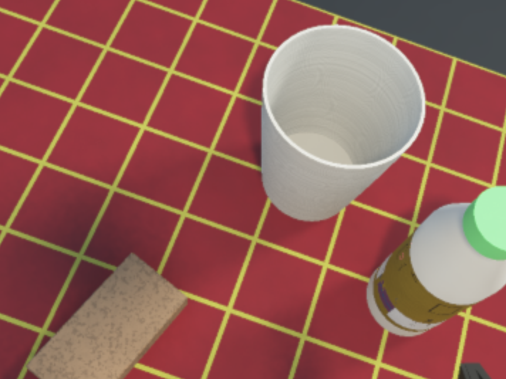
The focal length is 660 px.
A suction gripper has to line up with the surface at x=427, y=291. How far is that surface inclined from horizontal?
90 deg.
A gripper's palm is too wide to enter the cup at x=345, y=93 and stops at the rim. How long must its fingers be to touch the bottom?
10.3 cm.
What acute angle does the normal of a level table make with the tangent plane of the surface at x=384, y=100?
6 deg.
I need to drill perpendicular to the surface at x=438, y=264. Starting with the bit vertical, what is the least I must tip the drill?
69 deg.
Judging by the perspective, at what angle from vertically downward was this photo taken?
23 deg.
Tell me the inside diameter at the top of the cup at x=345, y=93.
8.3 cm.
